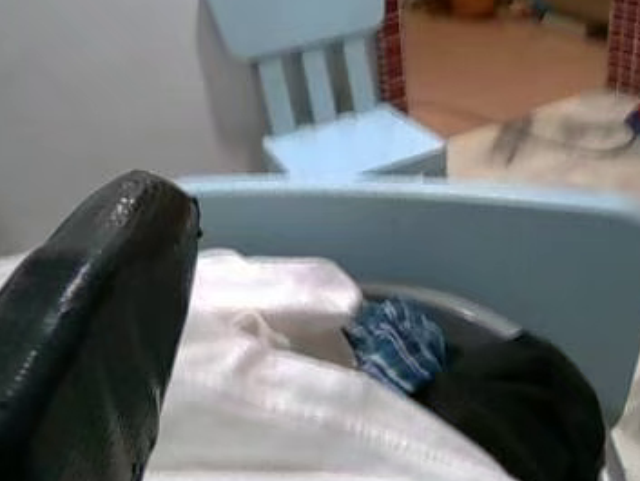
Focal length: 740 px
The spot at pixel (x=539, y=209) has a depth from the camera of 45 centimetres.
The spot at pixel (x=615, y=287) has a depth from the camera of 46 centimetres.
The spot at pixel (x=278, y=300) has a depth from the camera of 37 centimetres.
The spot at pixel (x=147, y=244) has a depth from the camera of 8 centimetres.
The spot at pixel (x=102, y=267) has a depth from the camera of 7 centimetres.
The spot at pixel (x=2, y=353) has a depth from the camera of 7 centimetres.
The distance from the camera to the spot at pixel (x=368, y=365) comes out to 36 centimetres.
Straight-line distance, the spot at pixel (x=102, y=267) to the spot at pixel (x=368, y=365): 30 centimetres.
